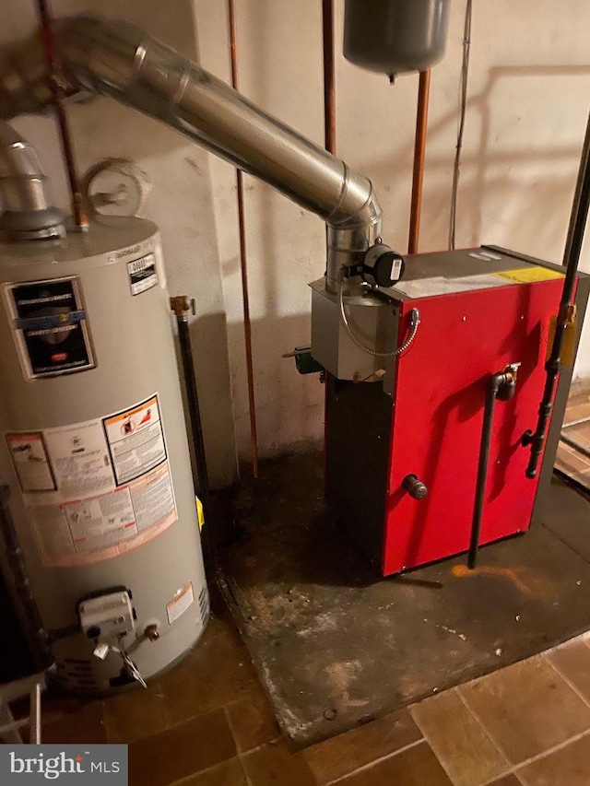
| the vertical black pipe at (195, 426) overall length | 0.8 m |
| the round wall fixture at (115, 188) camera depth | 2.4 m |
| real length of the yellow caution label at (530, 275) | 0.2 m |
